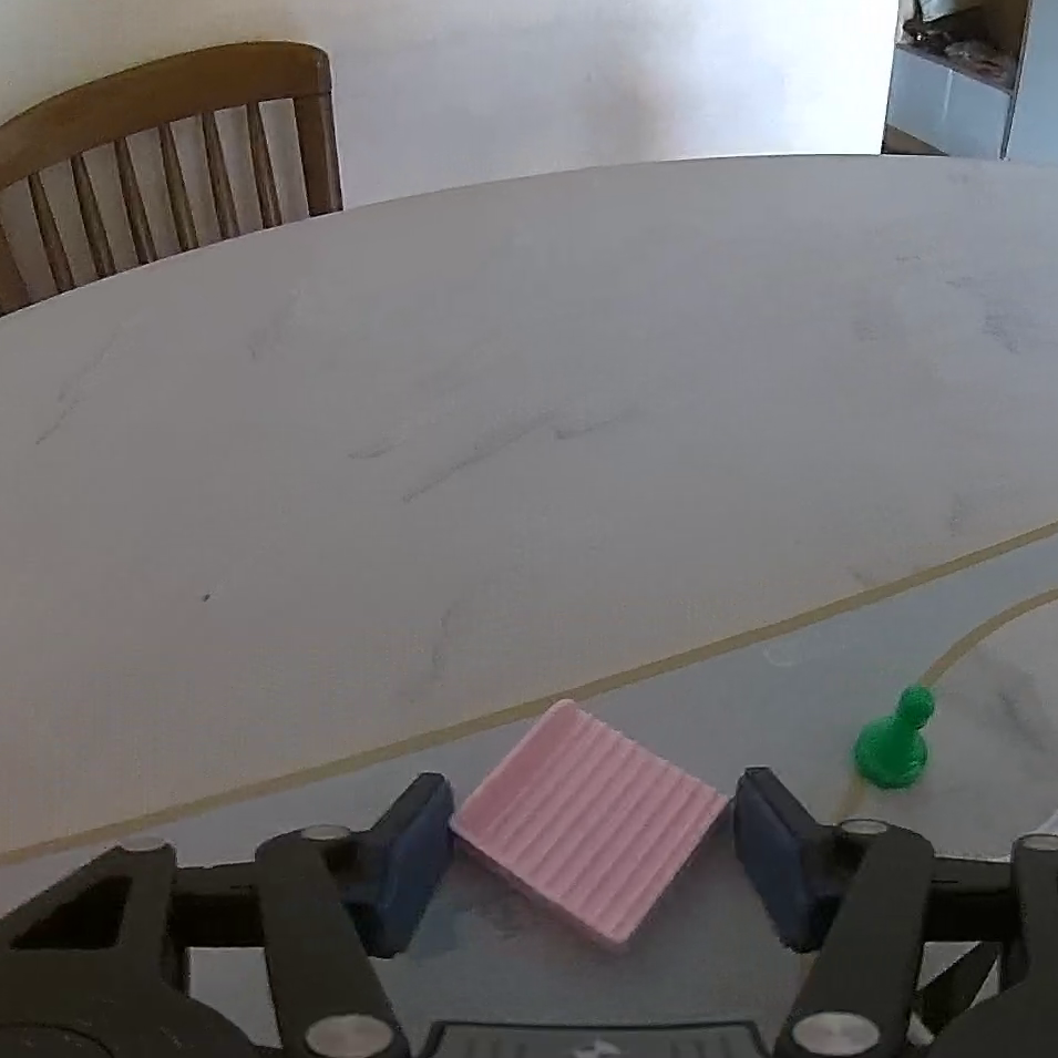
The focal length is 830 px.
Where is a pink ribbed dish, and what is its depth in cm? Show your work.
Location: (593, 823)
Opposite edges: (504, 758), (673, 877)
Apparent span = √((673 − 504)² + (877 − 758)²) = 207 px
Physical span ≈ 4.1 cm
Distance from the camera = focal length × physical span ÷ apparent span = 830 × 4.1 ÷ 207 = 16.4 cm
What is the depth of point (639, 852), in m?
0.152
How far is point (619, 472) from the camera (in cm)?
23.4
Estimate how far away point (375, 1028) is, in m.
0.059
